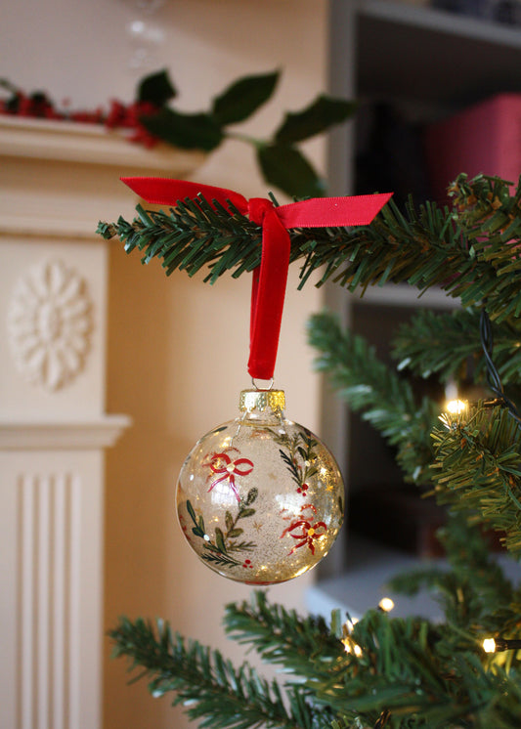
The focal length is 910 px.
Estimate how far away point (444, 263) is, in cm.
40.9
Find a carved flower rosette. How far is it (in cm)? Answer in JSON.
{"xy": [50, 324], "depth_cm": 83.0}
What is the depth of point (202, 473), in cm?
40.2
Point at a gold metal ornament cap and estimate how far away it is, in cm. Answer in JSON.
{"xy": [262, 401], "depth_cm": 42.2}
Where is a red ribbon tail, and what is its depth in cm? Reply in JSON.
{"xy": [268, 298], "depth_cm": 38.1}
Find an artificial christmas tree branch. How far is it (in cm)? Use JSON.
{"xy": [375, 394], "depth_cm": 60.7}
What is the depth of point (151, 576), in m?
0.934
